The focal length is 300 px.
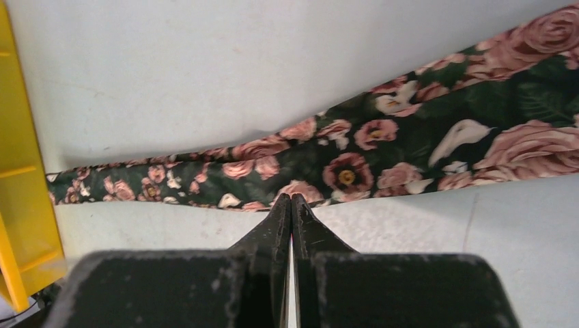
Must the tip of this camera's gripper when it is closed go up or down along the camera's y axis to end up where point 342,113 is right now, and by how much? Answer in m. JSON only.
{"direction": "up", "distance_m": 0.042}

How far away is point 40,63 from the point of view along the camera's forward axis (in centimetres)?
28.4

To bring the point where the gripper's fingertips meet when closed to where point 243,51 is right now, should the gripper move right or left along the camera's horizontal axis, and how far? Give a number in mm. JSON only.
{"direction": "left", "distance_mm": 27}

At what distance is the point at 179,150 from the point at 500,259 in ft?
0.668

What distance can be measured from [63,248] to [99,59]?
0.300 metres

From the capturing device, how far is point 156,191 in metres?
0.224

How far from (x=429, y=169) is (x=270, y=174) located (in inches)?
3.12

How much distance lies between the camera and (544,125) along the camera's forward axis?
0.324 ft

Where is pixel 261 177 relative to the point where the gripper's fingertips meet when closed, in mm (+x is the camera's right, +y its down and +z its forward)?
(-16, -11, 14)

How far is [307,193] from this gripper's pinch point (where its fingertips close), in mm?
10

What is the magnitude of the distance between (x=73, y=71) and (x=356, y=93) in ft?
0.853

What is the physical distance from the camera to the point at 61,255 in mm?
397

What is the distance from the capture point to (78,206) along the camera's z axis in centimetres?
33.5

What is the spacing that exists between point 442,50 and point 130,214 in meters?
0.287

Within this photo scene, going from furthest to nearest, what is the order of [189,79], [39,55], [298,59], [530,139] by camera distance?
[39,55]
[189,79]
[298,59]
[530,139]

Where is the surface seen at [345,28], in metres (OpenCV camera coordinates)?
(0.025, -0.062, 0.134)

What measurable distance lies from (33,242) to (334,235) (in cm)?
43.3

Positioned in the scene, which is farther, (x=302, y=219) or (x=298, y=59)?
(x=298, y=59)

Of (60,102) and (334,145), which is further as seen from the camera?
(60,102)

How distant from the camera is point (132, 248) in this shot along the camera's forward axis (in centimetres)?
29.9

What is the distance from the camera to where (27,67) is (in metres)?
0.299

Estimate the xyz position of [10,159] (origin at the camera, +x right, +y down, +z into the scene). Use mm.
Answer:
(-305, -5, 315)

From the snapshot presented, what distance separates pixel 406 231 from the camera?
0.484 feet

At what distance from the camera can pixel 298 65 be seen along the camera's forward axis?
5.94 inches

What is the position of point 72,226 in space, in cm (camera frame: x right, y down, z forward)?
(-27.0, 7.7, 35.8)

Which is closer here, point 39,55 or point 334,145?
point 334,145

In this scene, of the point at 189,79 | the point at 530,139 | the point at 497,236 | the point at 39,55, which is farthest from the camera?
the point at 39,55
